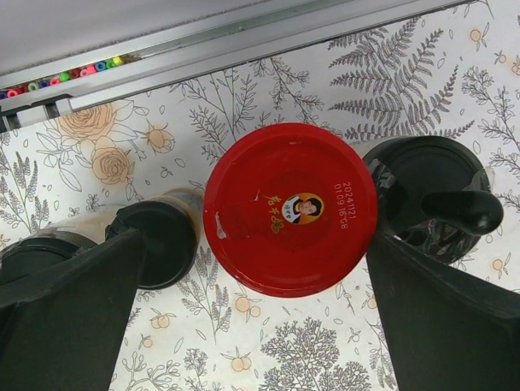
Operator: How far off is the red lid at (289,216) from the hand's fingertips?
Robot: Around 2.1 cm.
